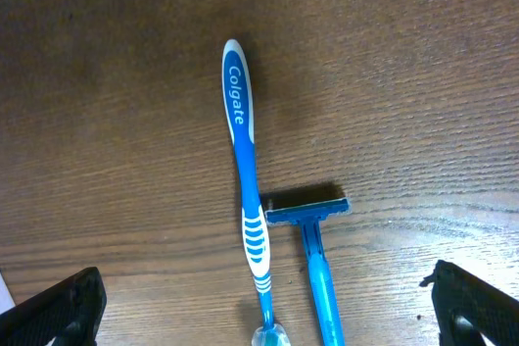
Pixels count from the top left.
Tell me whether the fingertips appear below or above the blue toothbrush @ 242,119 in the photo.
In the photo, the fingertips are below the blue toothbrush @ 242,119.
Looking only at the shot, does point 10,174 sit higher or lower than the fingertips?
In the shot, point 10,174 appears higher than the fingertips.
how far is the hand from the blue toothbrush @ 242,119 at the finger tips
78 mm from the fingertips.
